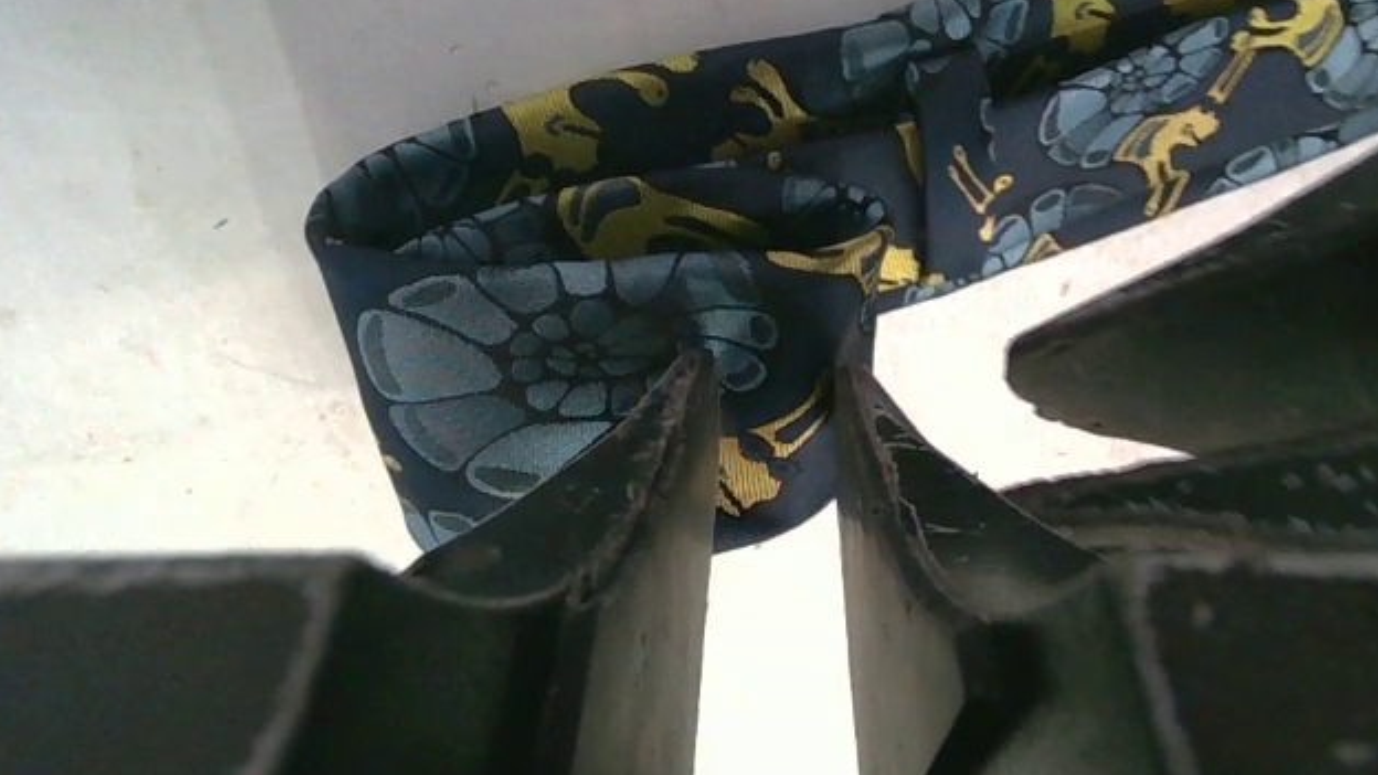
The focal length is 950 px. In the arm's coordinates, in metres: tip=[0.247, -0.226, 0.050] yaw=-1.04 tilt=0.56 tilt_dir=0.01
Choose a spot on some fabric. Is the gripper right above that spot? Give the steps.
Fabric: at (718, 199)
Where the gripper would land: (766, 381)
Offset right in the image ≈ 0.000 m
Offset up in the image ≈ 0.022 m
Image right, in the arm's axes = (cos(yaw), sin(yaw)) = (cos(-1.04), sin(-1.04)) = (0.506, -0.862)
Image up, in the arm's axes = (-sin(yaw), cos(yaw)) = (0.862, 0.506)
Move = offset right × image right + offset up × image up = 0.000 × (0.506, -0.862) + 0.022 × (0.862, 0.506) = (0.019, 0.011) m
New position = tip + move = (0.247, -0.226) + (0.019, 0.011) = (0.266, -0.215) m
Distance to move = √(0.019² + 0.011²) = 0.022 m
Lined up (within 0.02 m)? 0.022 ≥ 0.02, so no
